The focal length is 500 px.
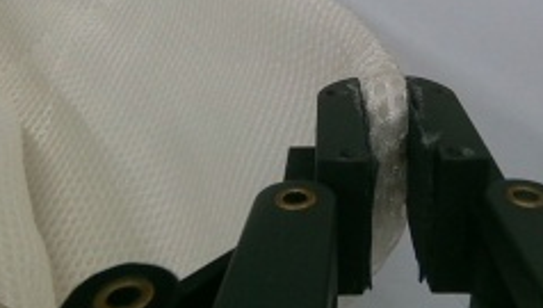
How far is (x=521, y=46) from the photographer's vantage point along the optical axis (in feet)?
0.627

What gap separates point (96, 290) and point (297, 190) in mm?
28

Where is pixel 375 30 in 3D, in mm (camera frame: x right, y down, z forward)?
(47, -56, 219)

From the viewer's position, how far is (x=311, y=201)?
71mm

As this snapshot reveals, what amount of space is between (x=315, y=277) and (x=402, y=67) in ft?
0.530

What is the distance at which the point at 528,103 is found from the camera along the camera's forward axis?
0.579 ft

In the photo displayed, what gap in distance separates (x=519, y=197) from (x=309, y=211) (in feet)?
0.101

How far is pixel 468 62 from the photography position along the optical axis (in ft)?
0.638

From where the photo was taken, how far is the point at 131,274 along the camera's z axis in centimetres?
6.6

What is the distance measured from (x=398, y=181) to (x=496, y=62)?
125 millimetres

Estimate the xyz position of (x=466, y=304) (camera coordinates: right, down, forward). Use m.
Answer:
(0.059, 0.046, 0.147)

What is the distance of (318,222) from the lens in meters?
0.067

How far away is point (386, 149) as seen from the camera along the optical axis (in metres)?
0.093

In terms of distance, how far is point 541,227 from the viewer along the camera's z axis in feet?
0.202

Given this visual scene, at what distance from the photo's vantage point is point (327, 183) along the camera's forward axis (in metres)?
0.077

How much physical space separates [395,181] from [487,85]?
4.54 inches

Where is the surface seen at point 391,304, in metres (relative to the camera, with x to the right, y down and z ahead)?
(0.037, 0.046, 0.154)
